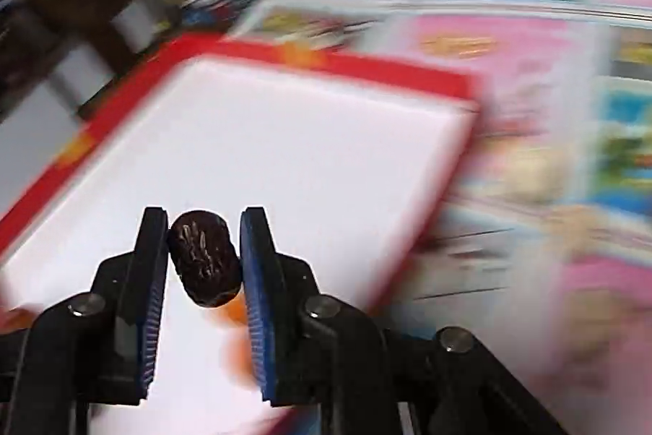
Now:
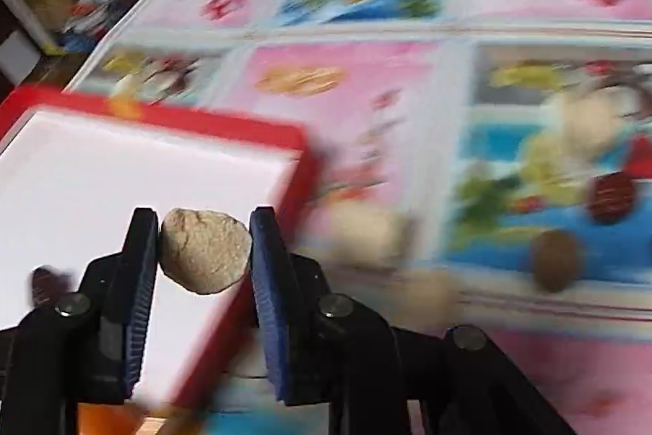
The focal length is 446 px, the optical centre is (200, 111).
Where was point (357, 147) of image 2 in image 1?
[512, 104]
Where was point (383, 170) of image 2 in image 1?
[535, 125]
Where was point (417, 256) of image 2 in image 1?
[567, 196]
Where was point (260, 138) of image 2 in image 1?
[434, 88]
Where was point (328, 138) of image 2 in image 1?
[487, 94]
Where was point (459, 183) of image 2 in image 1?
[597, 139]
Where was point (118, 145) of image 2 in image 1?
[287, 92]
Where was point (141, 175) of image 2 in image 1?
[313, 118]
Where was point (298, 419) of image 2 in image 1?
hidden
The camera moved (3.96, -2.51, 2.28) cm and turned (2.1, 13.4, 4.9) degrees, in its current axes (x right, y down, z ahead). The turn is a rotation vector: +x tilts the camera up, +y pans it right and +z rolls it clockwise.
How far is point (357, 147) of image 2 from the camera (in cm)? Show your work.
Match in image 1: (512, 104)
Lens distortion: too large to triangulate
Estimated depth: about 20.1 cm
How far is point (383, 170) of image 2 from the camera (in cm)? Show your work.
Match in image 1: (535, 125)
Lens distortion: too large to triangulate
Estimated depth: about 18.4 cm
